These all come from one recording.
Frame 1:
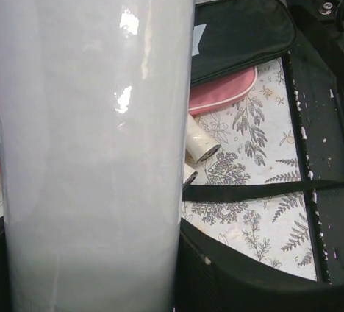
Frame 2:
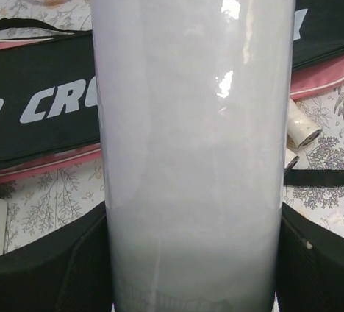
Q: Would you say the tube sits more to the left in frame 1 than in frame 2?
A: yes
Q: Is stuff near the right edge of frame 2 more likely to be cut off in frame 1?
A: no
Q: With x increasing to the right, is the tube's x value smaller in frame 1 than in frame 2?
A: yes
